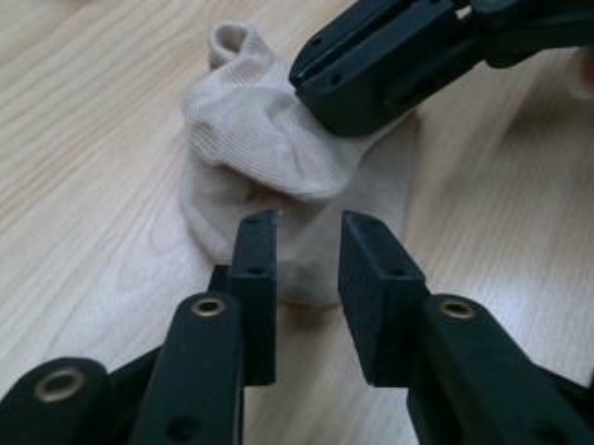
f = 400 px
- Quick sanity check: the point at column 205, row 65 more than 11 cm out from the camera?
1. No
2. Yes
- 2. Yes
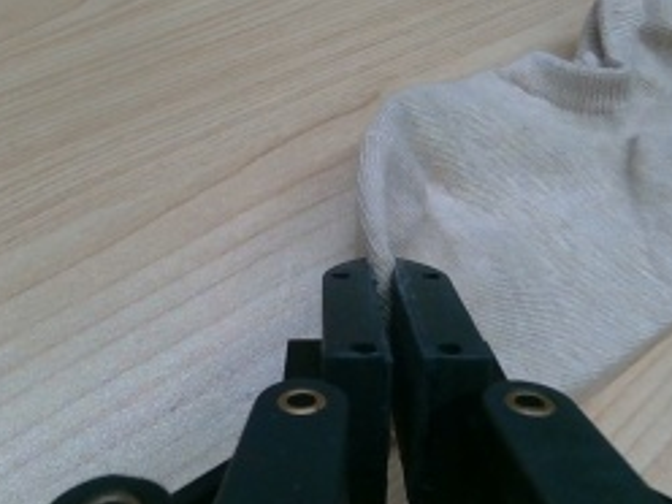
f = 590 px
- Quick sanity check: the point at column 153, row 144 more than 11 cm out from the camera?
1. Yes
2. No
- 1. Yes
